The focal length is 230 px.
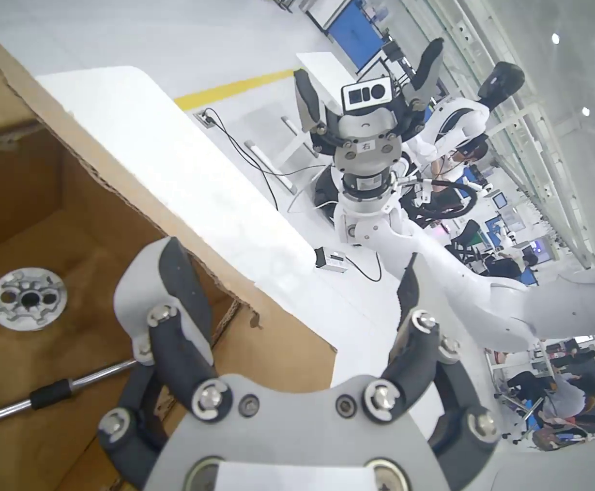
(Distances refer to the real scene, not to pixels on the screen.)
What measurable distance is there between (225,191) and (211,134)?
1.170 metres

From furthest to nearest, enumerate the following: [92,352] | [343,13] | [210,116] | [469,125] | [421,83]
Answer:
[343,13]
[210,116]
[469,125]
[92,352]
[421,83]

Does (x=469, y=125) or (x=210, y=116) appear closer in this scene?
(x=469, y=125)

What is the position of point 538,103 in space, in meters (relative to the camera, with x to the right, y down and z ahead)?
(5.587, -3.287, 4.721)

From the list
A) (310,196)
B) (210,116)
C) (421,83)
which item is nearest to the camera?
(421,83)

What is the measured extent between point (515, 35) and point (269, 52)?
6.576 meters

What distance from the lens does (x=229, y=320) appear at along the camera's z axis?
21.4 centimetres

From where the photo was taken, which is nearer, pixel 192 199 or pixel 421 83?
pixel 421 83

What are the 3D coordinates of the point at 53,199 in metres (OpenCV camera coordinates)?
(-0.286, -0.053, 0.255)

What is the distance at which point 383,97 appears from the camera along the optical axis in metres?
0.284

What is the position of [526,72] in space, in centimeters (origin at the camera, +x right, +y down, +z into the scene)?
(552.6, -417.7, 484.7)

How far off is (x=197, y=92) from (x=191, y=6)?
4.090ft

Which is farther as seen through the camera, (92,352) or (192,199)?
(192,199)

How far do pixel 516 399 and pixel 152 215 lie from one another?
4.712 m

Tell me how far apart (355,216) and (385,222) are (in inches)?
1.76

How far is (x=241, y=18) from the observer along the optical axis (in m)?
2.532

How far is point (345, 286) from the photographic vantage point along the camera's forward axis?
5.459 ft

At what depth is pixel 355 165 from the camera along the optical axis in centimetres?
25.7

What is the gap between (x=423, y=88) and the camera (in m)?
0.188

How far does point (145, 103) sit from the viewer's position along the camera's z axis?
1.460ft

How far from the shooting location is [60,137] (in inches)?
6.85

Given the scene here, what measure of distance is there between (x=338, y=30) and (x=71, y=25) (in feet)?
20.634

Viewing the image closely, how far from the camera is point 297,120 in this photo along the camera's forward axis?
7.671 feet
